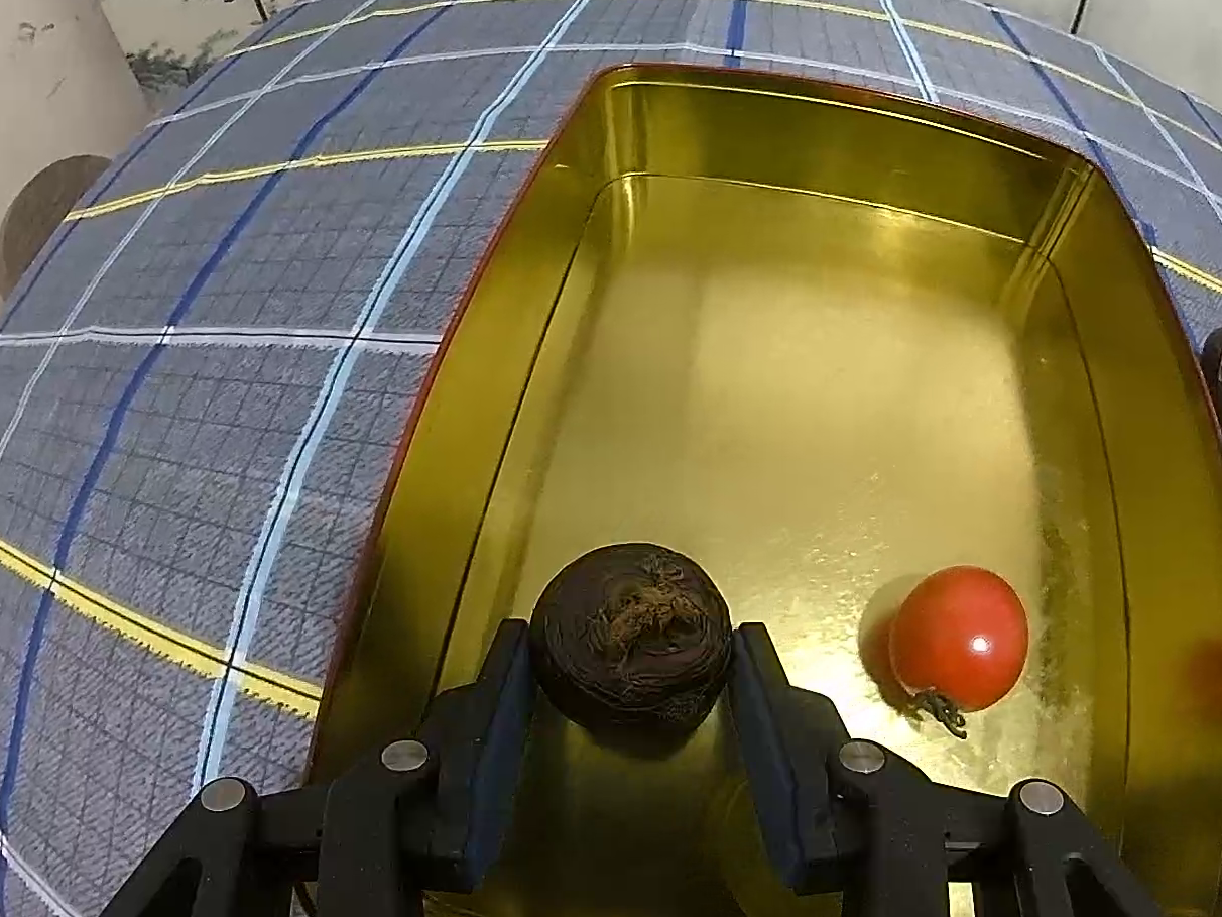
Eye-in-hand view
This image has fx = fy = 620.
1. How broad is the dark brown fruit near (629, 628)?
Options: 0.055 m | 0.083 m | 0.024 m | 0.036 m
0.036 m
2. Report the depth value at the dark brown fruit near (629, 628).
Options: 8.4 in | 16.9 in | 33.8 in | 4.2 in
4.2 in
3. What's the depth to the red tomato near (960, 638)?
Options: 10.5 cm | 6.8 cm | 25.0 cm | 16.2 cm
10.5 cm
